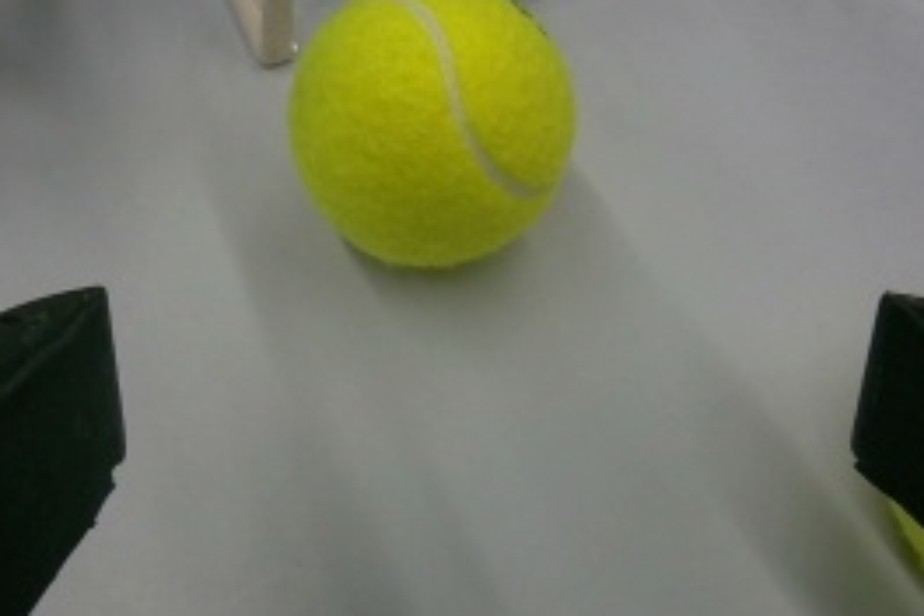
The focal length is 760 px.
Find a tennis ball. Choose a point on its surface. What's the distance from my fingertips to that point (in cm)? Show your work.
Where the fingertips would meet: at (482, 312), depth ≈ 11.2 cm
Tennis ball: at (432, 96), depth ≈ 15.0 cm
Forward = object depth - fingertip depth = 15.0 - 11.2 = 3.8 cm
Right of the fingertips ≈ -0.7 cm
Down from the fingertips ≈ -4.0 cm
Straight-line distance = √(forward² + right² + down²) = √(3.8² + (-0.7)² + (-4.0)²) = 5.6 cm
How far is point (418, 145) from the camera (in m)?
0.152
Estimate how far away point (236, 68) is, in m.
0.237
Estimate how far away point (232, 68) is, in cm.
23.6
